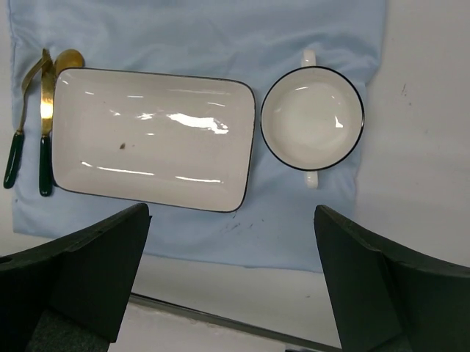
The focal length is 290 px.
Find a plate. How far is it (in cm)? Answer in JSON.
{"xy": [147, 137], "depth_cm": 36.1}
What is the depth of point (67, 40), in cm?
36.9
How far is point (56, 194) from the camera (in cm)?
39.5
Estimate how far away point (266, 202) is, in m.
0.359
